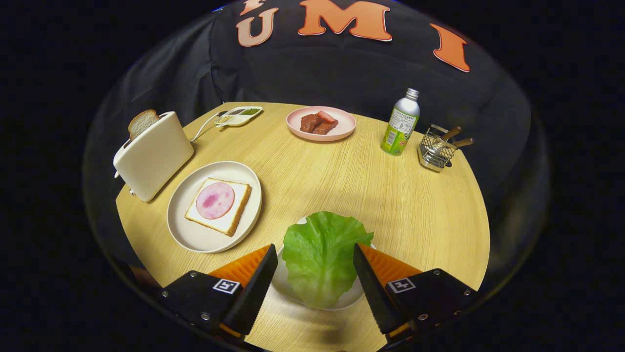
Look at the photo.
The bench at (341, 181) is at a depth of 30.5 centimeters.
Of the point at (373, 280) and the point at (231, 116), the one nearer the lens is the point at (373, 280).
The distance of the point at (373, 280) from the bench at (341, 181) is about 23.8 centimeters.
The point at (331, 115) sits 47.9 centimeters from the camera.
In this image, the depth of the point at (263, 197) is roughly 27.3 centimeters.
